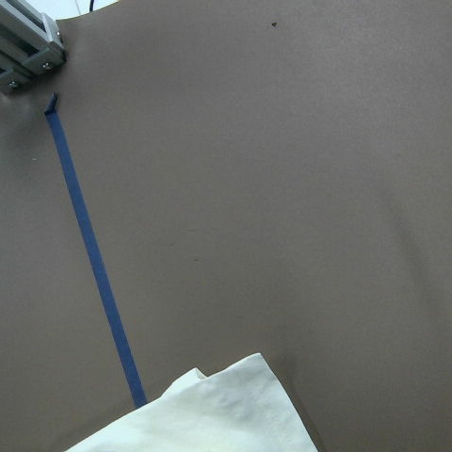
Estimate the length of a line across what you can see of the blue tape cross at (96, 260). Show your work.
Actual size: about 24.6 cm
Edges: (50, 101), (139, 406)
Apparent size = sqrt((139 - 50)^2 + (406 - 101)^2) = 318 px
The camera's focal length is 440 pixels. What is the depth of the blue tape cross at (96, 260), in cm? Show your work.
Depth = focal length * actual size / apparent size = 440 * 24.6 / 318 = 34.0 cm
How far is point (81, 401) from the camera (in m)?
0.32
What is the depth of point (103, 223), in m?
0.33
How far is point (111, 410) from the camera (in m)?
0.32
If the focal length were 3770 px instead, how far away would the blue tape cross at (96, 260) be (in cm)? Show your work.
Depth = focal length * actual size / apparent size = 3770 * 24.6 / 318 = 291.6 cm
